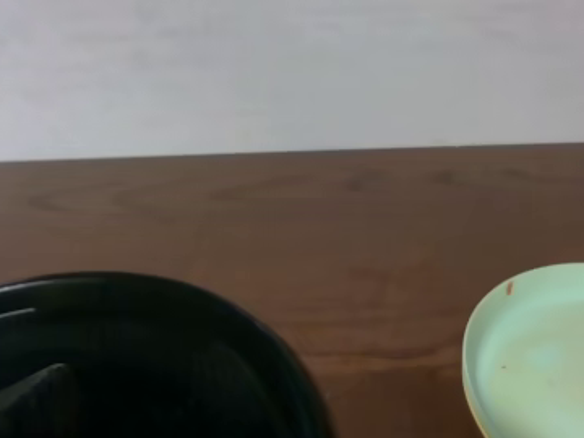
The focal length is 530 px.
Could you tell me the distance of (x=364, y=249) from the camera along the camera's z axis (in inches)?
17.02

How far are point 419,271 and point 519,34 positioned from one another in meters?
0.299

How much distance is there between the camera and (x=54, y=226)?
20.15 inches

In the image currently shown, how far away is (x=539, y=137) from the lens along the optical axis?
580 millimetres

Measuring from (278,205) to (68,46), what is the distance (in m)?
0.289

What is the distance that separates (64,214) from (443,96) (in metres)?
0.410

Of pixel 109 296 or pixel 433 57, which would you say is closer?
pixel 109 296

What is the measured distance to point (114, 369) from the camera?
1.103 ft

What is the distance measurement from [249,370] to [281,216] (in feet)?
0.647

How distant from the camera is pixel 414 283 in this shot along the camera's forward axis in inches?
15.26

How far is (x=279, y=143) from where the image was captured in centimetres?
61.0

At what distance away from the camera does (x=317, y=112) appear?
1.927ft

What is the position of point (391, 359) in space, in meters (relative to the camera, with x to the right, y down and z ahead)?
(0.063, 0.088, 0.324)

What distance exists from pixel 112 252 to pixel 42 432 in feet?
1.283

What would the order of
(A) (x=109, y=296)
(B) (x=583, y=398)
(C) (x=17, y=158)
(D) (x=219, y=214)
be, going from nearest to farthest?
(B) (x=583, y=398) < (A) (x=109, y=296) < (D) (x=219, y=214) < (C) (x=17, y=158)

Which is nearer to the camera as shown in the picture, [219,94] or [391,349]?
[391,349]

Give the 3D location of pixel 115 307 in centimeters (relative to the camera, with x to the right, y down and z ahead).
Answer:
(-12.2, 6.2, 37.9)

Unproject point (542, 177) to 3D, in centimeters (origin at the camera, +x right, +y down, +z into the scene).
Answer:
(25.4, -4.2, 51.2)

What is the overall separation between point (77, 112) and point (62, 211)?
0.454 feet

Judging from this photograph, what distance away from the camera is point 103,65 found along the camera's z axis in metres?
0.584

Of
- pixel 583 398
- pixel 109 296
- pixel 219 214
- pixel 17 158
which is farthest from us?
pixel 17 158

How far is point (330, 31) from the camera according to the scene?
1.777 feet
